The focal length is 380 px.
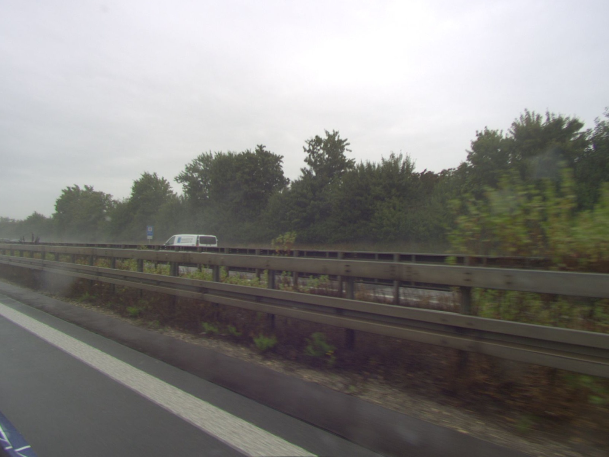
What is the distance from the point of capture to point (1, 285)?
38.2 ft

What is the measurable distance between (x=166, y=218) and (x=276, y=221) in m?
21.6

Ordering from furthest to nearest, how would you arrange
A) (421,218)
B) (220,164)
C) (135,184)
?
1. (135,184)
2. (220,164)
3. (421,218)

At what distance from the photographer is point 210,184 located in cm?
4879

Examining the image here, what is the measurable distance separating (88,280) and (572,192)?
86.6ft

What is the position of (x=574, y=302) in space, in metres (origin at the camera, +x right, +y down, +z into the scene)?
(2.19, 0.59, 3.16)

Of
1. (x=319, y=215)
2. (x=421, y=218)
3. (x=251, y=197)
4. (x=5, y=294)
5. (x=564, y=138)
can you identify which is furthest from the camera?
(x=251, y=197)

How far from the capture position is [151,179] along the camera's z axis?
203 ft

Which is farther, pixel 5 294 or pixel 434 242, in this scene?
pixel 434 242

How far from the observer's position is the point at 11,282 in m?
12.7

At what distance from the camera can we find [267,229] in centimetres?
3995

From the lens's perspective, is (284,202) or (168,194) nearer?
(284,202)

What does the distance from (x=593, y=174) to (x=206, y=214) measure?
119 ft

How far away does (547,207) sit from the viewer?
24.3 m

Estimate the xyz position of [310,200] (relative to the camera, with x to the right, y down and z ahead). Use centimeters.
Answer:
(50, -257, 3628)

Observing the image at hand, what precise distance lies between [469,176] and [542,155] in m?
5.41

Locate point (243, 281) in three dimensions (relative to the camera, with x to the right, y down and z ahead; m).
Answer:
(-1.74, 1.45, 10.75)

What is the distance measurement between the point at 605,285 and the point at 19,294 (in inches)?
466

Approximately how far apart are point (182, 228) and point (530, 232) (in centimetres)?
4081

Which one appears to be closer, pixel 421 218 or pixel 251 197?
pixel 421 218

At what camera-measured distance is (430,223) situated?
2837 cm

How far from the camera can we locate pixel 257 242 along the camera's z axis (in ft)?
134

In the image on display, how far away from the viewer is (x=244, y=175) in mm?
44160
